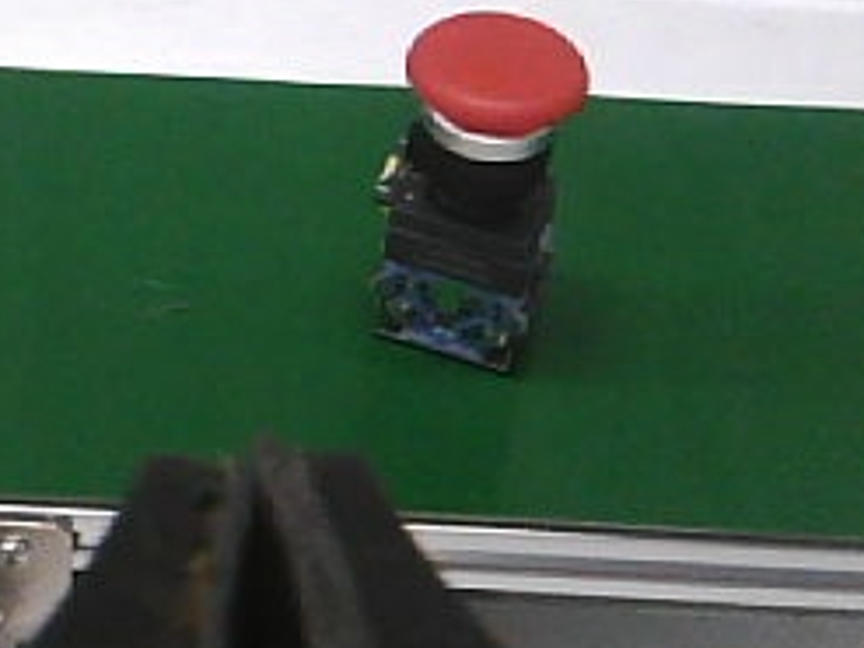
In this image, the depth of the red button at (498, 75) is roughly 0.356 m.
From the image, the width of the red button at (498, 75) is estimated at 0.038 m.
